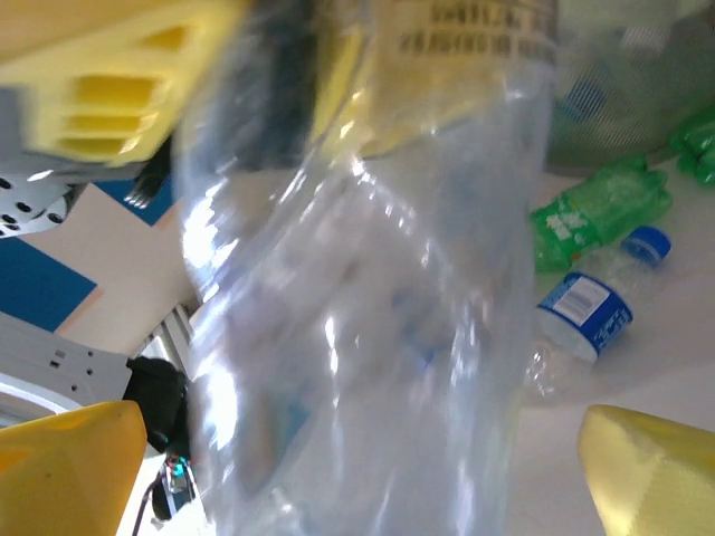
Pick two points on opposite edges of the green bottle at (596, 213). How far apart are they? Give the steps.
Real size ≈ 5.5 cm
Opposite edges: (579, 184), (612, 240)
Size in the image = √((612 - 579)² + (240 - 184)²) = 65 px
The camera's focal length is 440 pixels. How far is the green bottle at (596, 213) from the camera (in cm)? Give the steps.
Distance from the camera = focal length · real size / size in the image = 440 · 5.5 / 65 = 37.2 cm
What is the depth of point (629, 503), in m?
0.078
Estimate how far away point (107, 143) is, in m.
0.076
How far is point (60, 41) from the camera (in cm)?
4.7
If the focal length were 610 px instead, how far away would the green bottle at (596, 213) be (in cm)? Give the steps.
Distance from the camera = focal length · real size / size in the image = 610 · 5.5 / 65 = 51.6 cm
